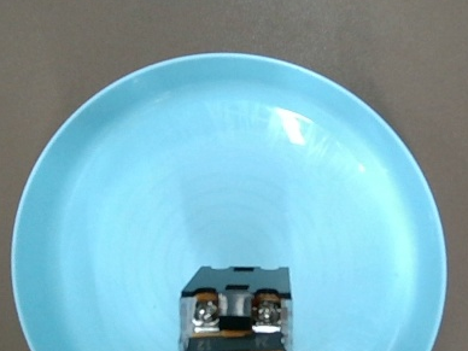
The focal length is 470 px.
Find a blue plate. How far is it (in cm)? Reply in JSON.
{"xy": [211, 159], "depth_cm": 20.8}
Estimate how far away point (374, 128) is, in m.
0.193
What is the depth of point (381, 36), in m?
0.202
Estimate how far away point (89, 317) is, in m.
0.219
